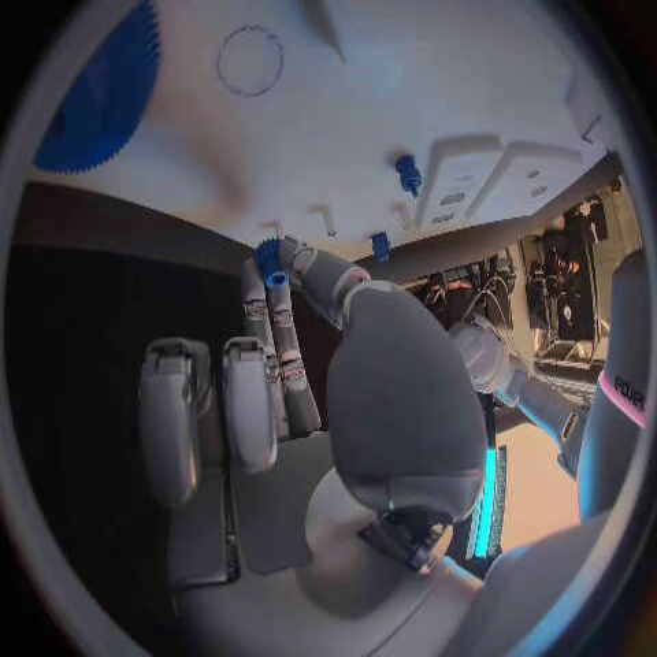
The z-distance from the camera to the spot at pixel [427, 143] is 3 inches.
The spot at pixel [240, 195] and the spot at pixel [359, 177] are 3 inches apart.
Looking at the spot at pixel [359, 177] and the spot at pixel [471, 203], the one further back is the spot at pixel [471, 203].
